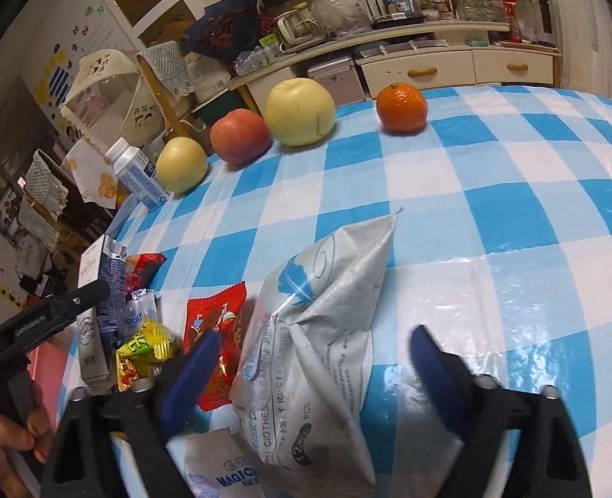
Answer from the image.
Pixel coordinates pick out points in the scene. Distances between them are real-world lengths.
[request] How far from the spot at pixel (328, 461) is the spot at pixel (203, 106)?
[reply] about 62.9 in
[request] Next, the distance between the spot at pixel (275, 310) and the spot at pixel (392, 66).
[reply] about 48.8 in
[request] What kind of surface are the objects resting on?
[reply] They are on a table covered with a blue and white checked tablecloth.
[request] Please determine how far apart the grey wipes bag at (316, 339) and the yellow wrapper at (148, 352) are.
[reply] about 4.4 in
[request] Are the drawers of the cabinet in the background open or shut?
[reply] Shut
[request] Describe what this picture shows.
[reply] A gripper reaches over a checked tablecloth toward a large white plastic bag, with colorful snack packets, a box, a white bottle and several round fruits nearby.
